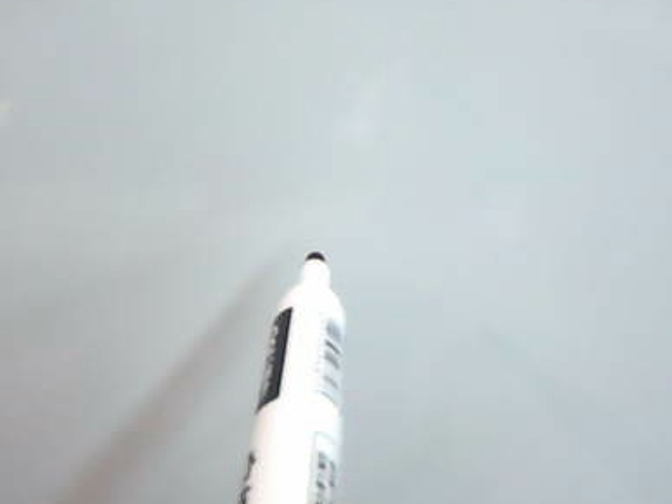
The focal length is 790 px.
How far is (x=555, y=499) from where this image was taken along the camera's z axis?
250 mm

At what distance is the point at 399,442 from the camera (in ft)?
0.80

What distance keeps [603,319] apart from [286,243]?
0.302ft

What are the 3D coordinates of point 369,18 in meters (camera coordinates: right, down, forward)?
(0.009, -0.060, 0.200)

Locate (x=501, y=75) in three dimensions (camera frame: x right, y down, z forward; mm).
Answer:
(43, -46, 203)

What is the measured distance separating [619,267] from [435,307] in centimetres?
5.1

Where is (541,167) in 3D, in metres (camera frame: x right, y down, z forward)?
(0.054, -0.022, 0.207)

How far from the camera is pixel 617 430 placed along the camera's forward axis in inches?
9.36

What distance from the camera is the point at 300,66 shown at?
7.98 inches

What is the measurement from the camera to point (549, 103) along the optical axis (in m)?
0.20

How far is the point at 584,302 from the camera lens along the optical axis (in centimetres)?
22.1

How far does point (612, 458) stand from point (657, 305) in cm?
5.3

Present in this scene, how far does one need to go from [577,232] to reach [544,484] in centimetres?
8.5

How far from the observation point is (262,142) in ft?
0.69

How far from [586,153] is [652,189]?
0.02 metres

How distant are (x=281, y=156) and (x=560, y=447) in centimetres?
12.3

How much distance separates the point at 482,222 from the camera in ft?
0.70

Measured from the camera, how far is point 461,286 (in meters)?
0.22
